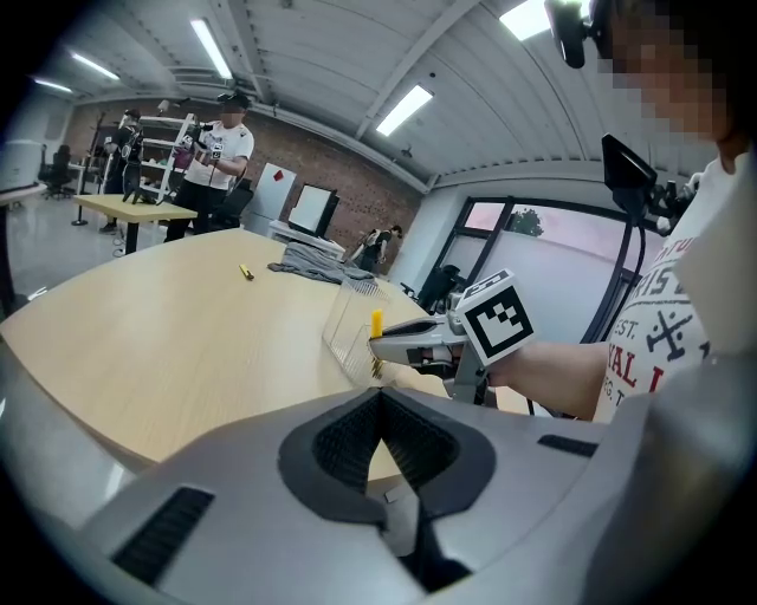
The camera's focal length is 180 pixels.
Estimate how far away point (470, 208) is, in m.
3.028
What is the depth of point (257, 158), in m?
2.496
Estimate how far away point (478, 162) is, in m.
2.260
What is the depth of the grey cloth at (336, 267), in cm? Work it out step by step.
True size ≈ 35.8 cm
Endpoints: (283, 256), (372, 275)
Apparent size = √((372 − 283)² + (275 − 256)²) = 91 px
Depth = focal length × true size / apparent size = 180 × 35.8 / 91 = 70.8 cm
